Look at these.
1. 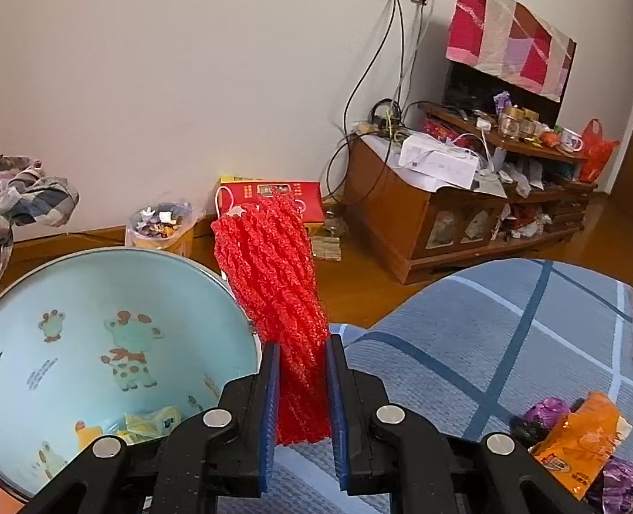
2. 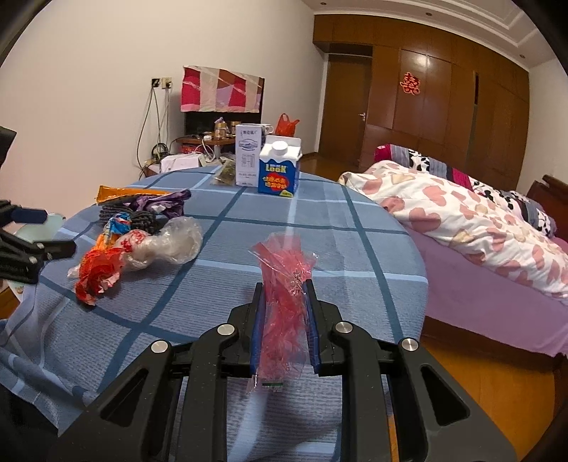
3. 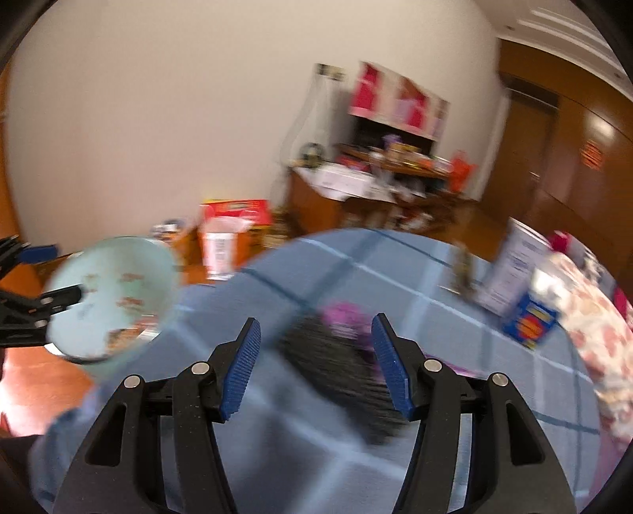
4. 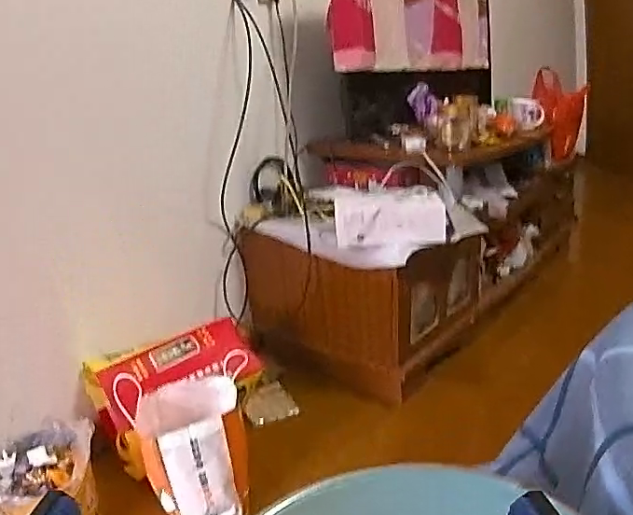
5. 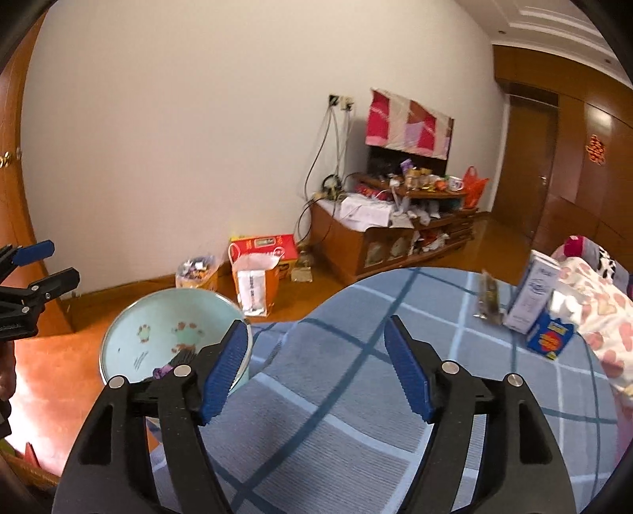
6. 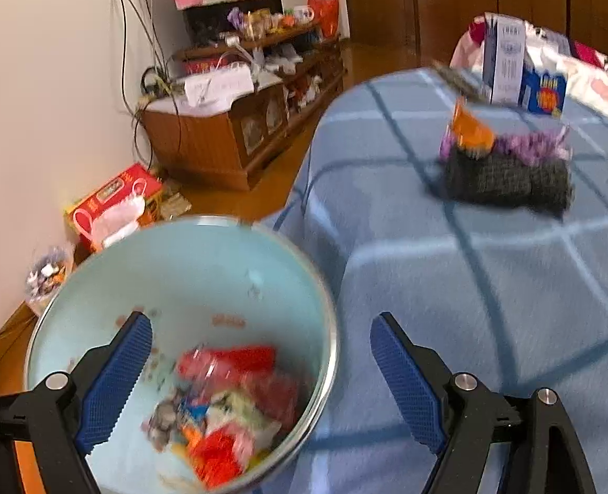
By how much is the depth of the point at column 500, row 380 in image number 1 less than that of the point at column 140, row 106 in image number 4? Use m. 1.039
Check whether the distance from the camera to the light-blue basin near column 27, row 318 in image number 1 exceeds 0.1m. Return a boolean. True
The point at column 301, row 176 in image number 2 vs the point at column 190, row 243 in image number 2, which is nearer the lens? point at column 190, row 243 in image number 2
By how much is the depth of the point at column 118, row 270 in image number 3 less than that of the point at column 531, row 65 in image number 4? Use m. 2.676
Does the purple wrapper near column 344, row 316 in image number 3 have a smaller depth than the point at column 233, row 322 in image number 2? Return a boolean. False
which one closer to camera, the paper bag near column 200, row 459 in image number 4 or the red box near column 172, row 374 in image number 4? paper bag
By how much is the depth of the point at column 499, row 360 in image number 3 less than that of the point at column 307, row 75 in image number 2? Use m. 2.610
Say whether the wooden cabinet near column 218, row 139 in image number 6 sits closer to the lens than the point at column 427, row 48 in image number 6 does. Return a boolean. True
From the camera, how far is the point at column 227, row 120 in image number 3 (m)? 1.058
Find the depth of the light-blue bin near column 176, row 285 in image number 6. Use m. 0.290
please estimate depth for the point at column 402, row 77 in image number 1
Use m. 1.315
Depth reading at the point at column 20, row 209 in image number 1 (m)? 0.149
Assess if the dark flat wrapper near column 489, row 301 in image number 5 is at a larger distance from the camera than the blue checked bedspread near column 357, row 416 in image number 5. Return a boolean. True
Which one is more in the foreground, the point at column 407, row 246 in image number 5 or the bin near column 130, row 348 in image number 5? bin near column 130, row 348 in image number 5
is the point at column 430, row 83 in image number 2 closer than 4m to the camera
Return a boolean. True
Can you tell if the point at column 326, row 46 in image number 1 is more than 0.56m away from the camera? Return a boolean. True
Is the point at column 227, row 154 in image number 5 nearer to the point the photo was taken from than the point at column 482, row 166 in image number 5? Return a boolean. True
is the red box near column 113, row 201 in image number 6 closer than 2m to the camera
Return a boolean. True
